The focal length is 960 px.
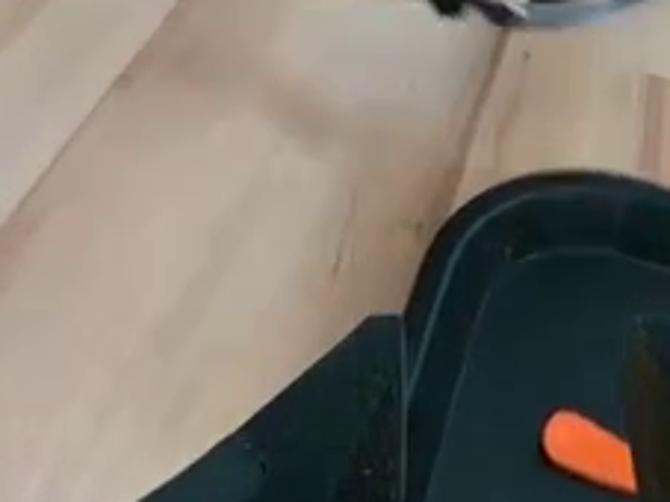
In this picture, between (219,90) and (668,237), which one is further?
(219,90)

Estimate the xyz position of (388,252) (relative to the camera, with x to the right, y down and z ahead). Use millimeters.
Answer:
(19, 0, 333)

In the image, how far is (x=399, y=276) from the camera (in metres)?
0.326

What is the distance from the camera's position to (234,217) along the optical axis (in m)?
0.337

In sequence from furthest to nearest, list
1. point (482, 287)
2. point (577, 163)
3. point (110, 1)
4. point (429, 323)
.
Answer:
point (110, 1), point (577, 163), point (482, 287), point (429, 323)

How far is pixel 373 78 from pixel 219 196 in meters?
0.091

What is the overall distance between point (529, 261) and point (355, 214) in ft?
0.210

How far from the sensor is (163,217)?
0.334m

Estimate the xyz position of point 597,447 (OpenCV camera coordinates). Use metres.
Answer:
(0.080, 0.059, 0.285)

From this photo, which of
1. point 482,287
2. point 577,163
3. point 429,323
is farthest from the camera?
point 577,163

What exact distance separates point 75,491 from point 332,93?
0.184 m

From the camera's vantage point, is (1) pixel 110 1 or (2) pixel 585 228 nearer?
(2) pixel 585 228

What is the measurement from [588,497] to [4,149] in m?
0.229

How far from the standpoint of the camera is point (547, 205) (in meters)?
0.328

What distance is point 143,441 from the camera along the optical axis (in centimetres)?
28.1

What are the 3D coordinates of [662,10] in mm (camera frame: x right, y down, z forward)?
(160, -117, 443)

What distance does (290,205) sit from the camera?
343mm

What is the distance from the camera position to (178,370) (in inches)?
11.67

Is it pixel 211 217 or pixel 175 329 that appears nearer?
pixel 175 329

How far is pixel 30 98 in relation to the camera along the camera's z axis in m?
0.365

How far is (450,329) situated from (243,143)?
0.374 feet

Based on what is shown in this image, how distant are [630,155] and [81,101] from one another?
21.5cm

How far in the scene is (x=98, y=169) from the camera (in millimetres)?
345
